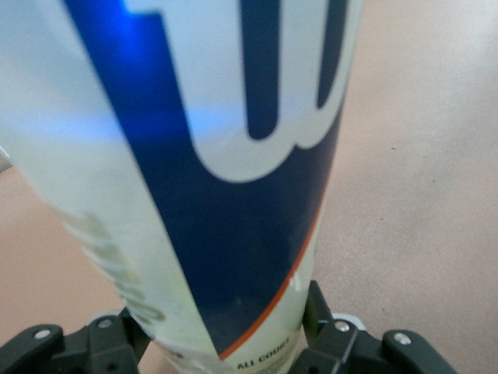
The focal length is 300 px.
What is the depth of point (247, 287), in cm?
7.5
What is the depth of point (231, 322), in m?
0.084
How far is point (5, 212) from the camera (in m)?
0.283
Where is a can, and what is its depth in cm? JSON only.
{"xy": [172, 124], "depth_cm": 4.8}
